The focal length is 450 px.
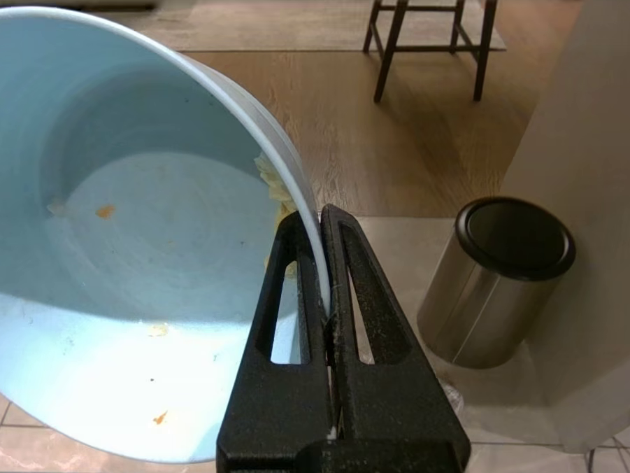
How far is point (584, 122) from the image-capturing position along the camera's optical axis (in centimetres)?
84.1

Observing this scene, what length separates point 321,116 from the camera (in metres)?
1.664

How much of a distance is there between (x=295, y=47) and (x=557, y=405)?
1725 millimetres

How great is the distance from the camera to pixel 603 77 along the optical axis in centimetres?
79.4

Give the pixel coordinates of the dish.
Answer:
(63, 224)

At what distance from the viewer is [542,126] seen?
0.982 metres

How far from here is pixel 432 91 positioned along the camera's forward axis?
1802 millimetres

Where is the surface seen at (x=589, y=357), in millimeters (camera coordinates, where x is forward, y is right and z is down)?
(817, 478, 211)

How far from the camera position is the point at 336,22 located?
7.356 feet

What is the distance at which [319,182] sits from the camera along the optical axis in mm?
1399

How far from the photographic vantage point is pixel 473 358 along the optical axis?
3.147 ft

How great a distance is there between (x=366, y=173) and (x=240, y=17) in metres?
1.343

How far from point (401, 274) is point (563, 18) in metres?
1.951

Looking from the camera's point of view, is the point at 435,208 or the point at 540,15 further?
the point at 540,15

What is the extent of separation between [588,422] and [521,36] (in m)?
1.921

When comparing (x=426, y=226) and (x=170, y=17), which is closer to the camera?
(x=426, y=226)

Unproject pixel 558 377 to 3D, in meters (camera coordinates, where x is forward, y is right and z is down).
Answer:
(0.905, 0.470, 0.274)
